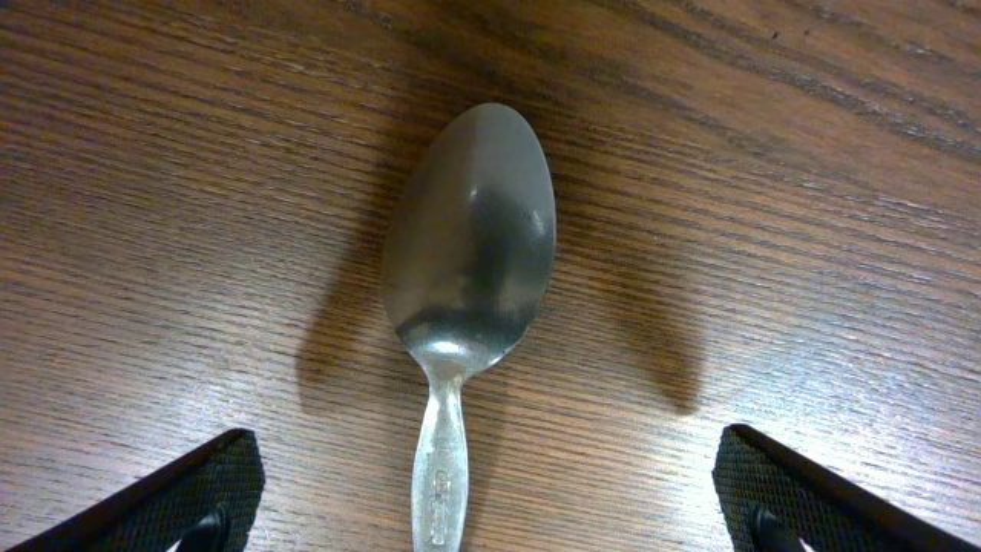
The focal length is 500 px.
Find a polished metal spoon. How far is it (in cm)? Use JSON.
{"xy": [468, 255], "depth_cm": 7.8}
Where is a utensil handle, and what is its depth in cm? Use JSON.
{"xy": [440, 476], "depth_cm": 9.9}
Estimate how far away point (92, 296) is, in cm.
9.9
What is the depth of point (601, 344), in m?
0.098
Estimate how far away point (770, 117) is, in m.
0.082
